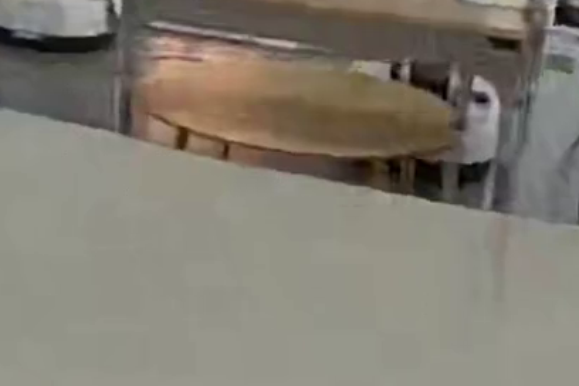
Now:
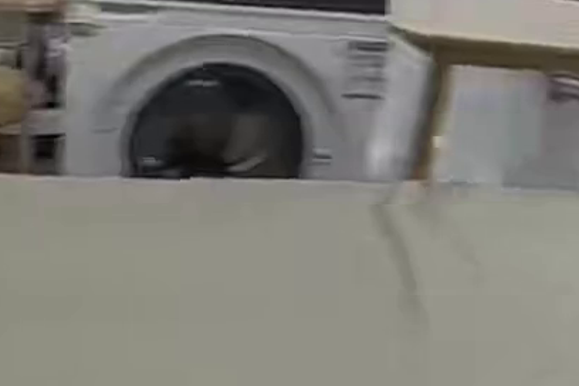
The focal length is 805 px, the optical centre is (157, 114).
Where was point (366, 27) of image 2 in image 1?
out of view
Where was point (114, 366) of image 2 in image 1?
out of view
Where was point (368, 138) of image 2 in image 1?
out of view
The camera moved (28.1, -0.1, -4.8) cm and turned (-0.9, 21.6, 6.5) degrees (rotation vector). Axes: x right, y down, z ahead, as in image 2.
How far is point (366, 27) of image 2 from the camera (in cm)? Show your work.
In image 1: out of view, so can't triangulate
Estimated depth ~ 140.6 cm
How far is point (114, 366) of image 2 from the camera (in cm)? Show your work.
In image 1: out of view, so can't triangulate
Estimated depth ~ 65.2 cm
